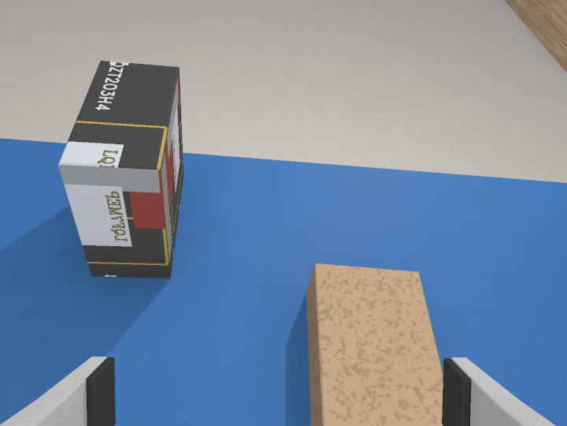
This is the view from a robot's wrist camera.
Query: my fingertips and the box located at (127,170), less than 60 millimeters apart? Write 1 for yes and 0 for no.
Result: 0
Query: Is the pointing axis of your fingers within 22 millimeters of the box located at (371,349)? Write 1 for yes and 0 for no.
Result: 0
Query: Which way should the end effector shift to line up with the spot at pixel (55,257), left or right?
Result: left
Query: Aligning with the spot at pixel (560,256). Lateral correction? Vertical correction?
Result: 198 millimeters right / 6 millimeters up
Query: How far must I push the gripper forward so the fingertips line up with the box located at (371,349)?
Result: around 94 millimeters
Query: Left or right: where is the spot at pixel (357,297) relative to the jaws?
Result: right
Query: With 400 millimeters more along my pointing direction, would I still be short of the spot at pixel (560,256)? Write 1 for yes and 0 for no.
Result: 0
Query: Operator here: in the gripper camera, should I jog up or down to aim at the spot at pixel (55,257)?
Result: up
